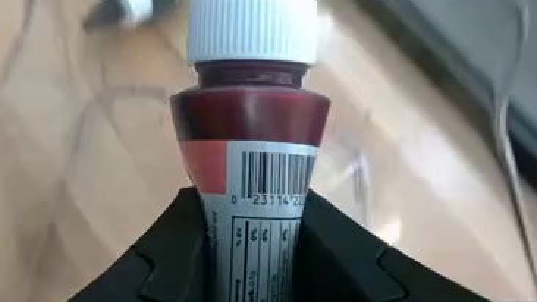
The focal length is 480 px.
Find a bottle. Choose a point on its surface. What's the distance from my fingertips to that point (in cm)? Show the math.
Where the fingertips would meet: at (256, 215), depth ≈ 10.9 cm
Bottle: at (248, 119), depth ≈ 8.4 cm
Forward = object depth - fingertip depth = 8.4 - 10.9 = -2.5 cm
Right of the fingertips ≈ -0.4 cm
Down from the fingertips ≈ -2.1 cm
Straight-line distance = √(forward² + right² + down²) = √((-2.5)² + (-0.4)² + (-2.1)²) = 3.3 cm
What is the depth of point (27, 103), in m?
0.234
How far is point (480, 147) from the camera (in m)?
0.274
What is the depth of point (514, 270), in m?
0.236
